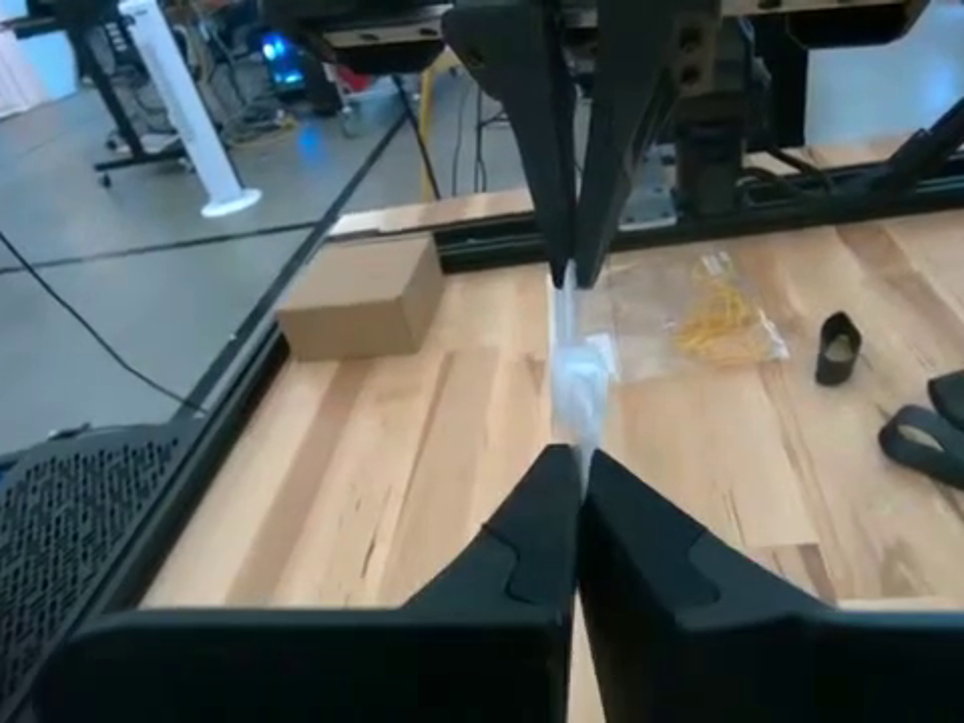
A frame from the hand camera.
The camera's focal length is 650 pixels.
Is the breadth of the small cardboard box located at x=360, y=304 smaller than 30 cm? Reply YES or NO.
YES

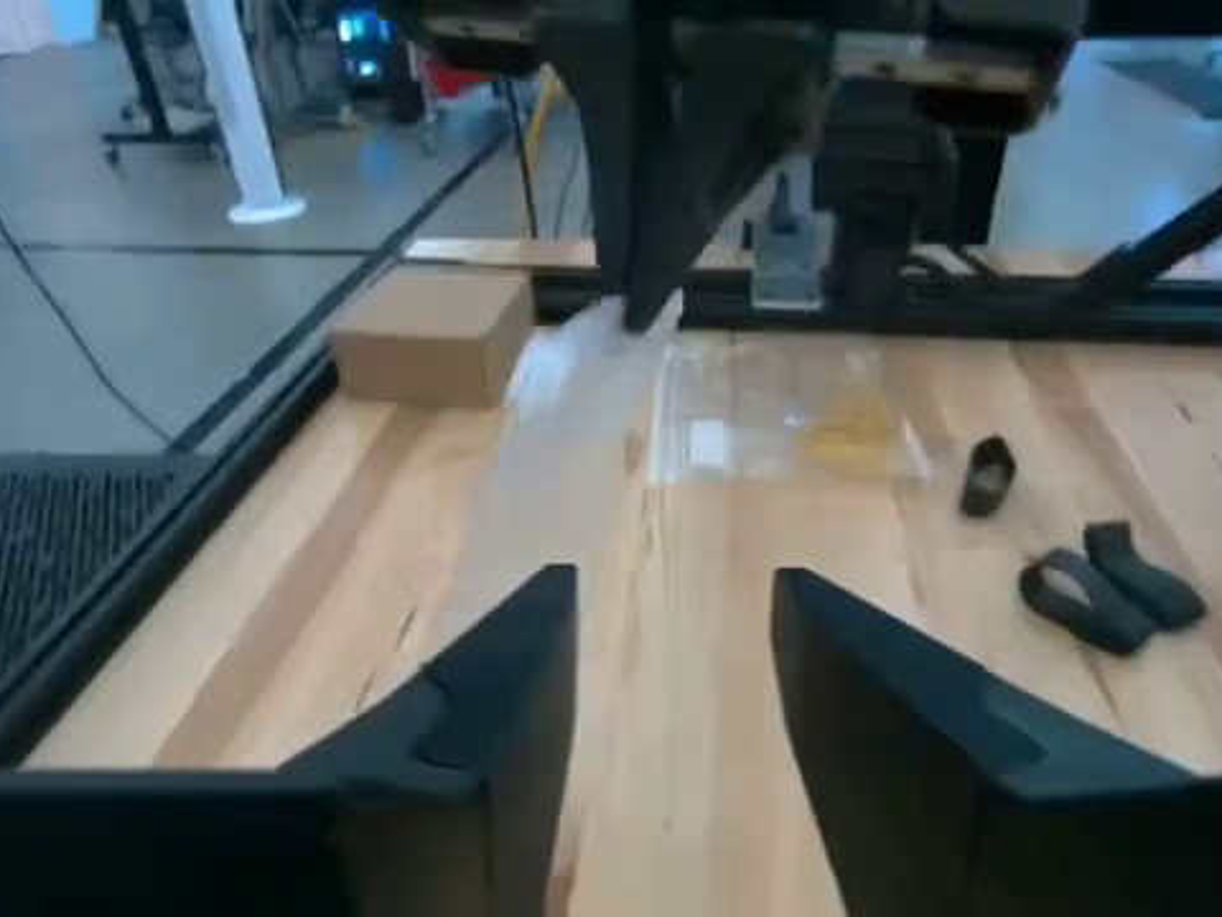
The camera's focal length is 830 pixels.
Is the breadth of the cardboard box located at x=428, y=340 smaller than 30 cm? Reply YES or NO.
YES

